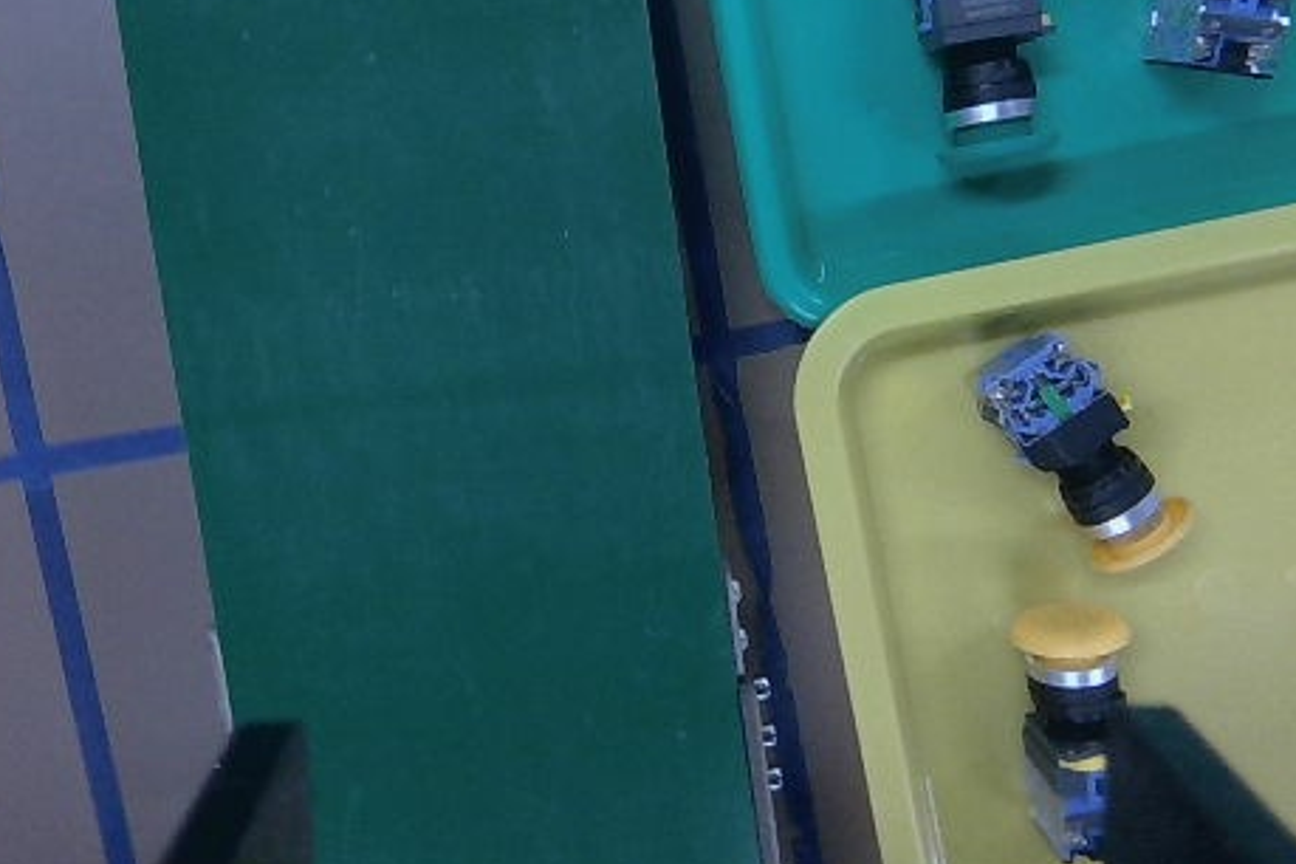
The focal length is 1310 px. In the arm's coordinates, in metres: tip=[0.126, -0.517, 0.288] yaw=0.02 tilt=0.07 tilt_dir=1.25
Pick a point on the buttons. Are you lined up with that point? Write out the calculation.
Buttons: pixel (978, 21)
Spot straight below the gripper: (629, 448)
Gap right in the picture ~ 0.114 m
Gap up in the picture ~ 0.128 m
Picture right, in the arm's axes = (cos(yaw), sin(yaw)) = (cos(0.02), sin(0.02)) = (1.000, 0.020)
Picture up, in the arm's axes = (-sin(yaw), cos(yaw)) = (-0.020, 1.000)
Move = gap right * picture right + gap up * picture up = 0.114 * (1.000, 0.020) + 0.128 * (-0.020, 1.000) = (0.111, 0.130) m
Goal = tip + move = (0.126, -0.517) + (0.111, 0.130) = (0.237, -0.387) m
Length of the move = sqrt(0.111**2 + 0.130**2) = 0.171 m
Lined up (within 0.02 m)? 0.171 >= 0.02, so no
